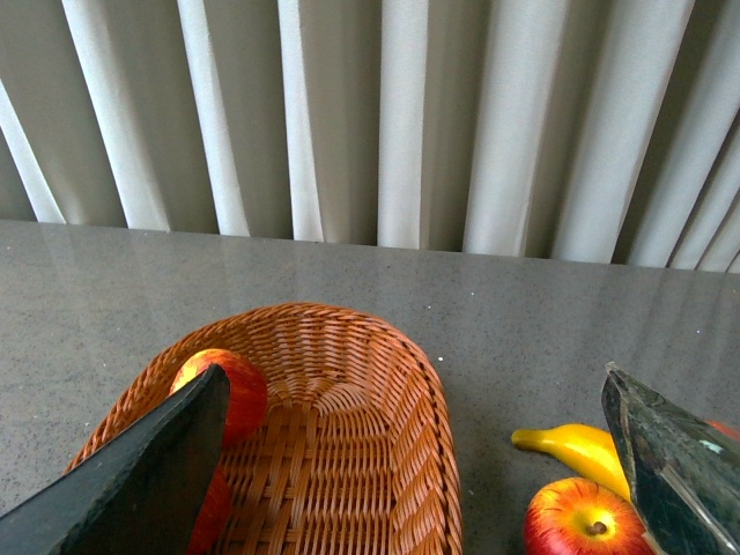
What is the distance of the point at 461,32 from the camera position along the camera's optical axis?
55.3 centimetres

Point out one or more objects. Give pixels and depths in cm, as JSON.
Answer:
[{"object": "red apple", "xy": [238, 386], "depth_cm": 32.7}]

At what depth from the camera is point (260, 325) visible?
423 millimetres

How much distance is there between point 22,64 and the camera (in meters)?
0.615

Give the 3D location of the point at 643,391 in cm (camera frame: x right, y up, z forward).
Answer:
(5.3, -2.1, 8.8)

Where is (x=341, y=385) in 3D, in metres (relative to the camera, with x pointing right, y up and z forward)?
(-0.026, -0.093, 0.426)

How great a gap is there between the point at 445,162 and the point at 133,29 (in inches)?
17.42

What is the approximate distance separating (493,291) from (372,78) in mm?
321

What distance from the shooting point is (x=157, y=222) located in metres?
0.741

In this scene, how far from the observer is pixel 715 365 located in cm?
47.4

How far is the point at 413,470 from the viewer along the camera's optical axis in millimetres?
315

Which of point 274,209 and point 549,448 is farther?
point 274,209

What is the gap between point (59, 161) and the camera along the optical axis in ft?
2.290

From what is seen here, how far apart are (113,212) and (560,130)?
713 millimetres

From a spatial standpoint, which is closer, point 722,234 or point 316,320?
point 316,320

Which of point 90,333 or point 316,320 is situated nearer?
point 316,320

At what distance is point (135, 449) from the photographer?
0.234 ft

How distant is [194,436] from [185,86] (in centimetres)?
67.9
